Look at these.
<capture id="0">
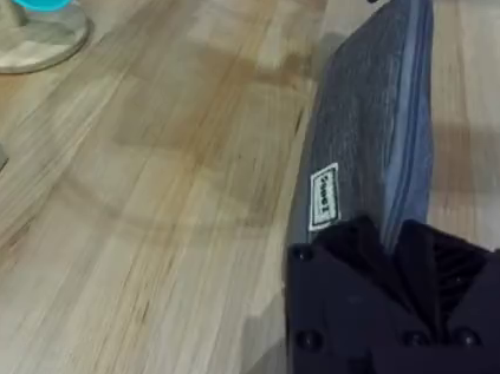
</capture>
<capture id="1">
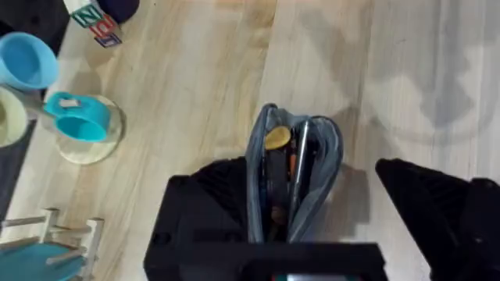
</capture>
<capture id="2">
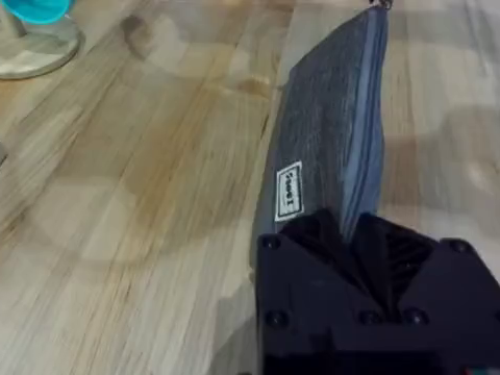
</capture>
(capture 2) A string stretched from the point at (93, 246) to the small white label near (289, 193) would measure 13.0 cm.
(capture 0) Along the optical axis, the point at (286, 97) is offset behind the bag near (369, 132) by 12.9 cm.
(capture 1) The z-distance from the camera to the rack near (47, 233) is 37.2 cm.
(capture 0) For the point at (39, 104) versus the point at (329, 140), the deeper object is the point at (39, 104).
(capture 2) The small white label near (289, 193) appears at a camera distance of 22.8 cm.
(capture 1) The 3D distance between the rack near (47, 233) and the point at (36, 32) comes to 158.1 cm.
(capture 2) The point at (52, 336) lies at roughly 20.9 cm from the camera.
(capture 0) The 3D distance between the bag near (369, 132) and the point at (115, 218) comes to 15.8 cm.
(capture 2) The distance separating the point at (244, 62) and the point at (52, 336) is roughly 27.9 cm.
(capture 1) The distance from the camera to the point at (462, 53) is 37.7 cm.
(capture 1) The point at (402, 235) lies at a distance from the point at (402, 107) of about 16.1 cm.
